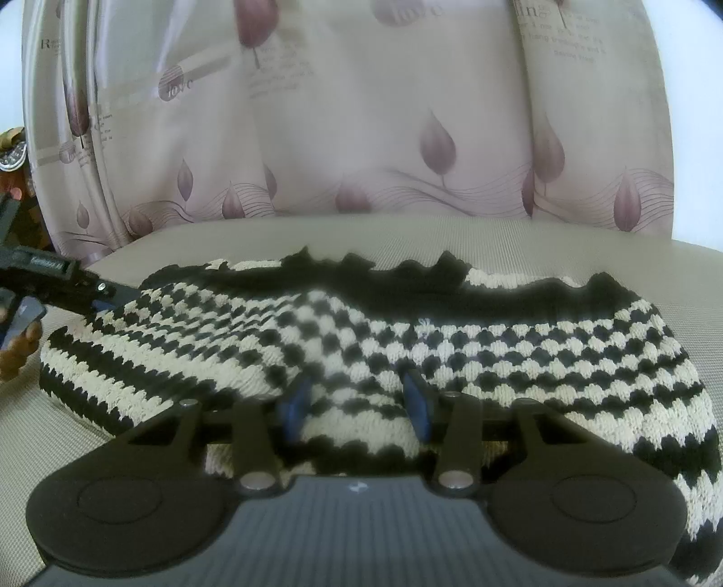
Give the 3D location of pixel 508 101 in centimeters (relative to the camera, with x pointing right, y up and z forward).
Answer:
(20.4, 26.7, 36.5)

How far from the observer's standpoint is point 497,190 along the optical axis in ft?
1.430

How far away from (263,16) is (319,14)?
0.081m

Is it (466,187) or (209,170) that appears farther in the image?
(209,170)

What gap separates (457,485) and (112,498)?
6.5cm

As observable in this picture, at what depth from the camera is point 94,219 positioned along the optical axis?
744mm

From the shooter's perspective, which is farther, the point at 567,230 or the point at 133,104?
the point at 133,104

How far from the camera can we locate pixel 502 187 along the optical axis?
43.1 centimetres

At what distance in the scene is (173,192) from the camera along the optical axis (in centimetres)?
63.8

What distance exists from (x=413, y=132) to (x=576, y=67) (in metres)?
0.256

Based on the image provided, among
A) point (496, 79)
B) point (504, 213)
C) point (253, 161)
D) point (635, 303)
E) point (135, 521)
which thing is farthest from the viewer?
point (253, 161)

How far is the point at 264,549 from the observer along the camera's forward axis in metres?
0.041

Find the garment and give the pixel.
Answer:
[362, 334]

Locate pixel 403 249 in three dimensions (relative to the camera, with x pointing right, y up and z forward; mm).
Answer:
(52, 55, 373)

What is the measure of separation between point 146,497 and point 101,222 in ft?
2.918

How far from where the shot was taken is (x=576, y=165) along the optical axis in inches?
13.78

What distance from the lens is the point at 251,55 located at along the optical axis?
1.243 ft

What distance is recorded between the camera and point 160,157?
58.2cm
